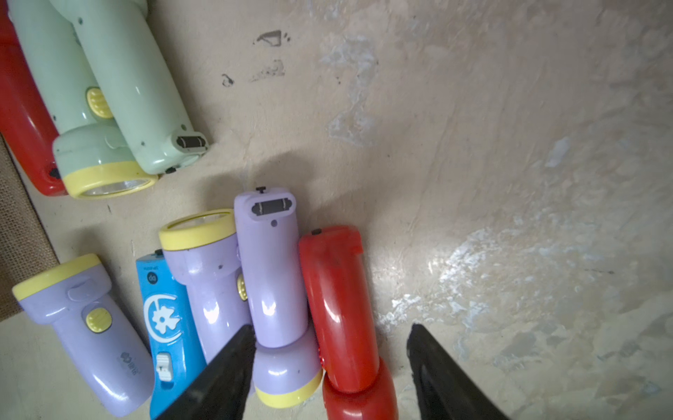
If the blue flashlight at (163, 320) were slid straight toward the red flashlight at (338, 302), would it move right or left across the image?
right

A guess about which side of the red flashlight at (338, 302) the blue flashlight at (163, 320) is on turned out incorrect. Which side was guessed, right or left?
right

